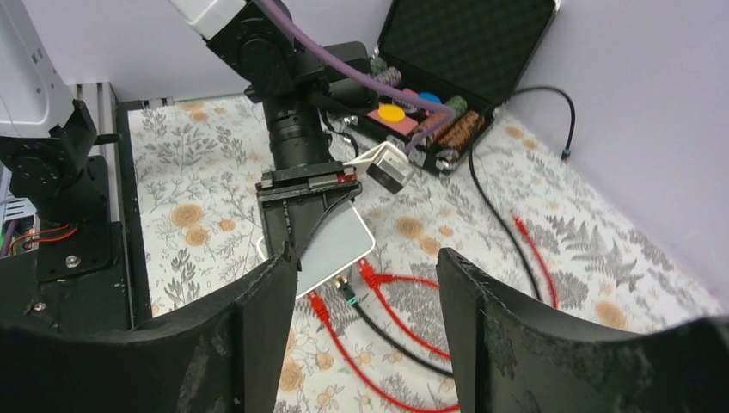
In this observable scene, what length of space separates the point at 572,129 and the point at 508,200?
20.8 centimetres

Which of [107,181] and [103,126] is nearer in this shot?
[107,181]

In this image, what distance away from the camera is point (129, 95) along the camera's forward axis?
68.9 cm

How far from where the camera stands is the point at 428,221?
0.549 metres

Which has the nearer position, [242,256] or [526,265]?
[242,256]

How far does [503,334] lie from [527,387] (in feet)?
0.042

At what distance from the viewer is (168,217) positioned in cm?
48.8

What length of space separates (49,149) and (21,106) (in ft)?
0.158

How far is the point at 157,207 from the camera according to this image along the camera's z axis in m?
0.495

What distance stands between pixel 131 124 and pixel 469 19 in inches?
24.49

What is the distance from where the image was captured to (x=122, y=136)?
580mm

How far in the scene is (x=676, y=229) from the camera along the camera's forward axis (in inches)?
22.30

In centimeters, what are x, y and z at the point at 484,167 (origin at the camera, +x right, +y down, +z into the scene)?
(20.4, -7.6, 65.2)

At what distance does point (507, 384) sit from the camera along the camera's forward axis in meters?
0.074

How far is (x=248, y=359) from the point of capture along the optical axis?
9.0cm

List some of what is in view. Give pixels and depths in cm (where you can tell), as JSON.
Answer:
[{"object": "switch", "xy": [339, 241], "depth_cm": 35.5}, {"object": "green band", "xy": [351, 300]}]

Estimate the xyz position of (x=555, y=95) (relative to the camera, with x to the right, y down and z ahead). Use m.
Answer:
(0.350, -0.216, 0.689)
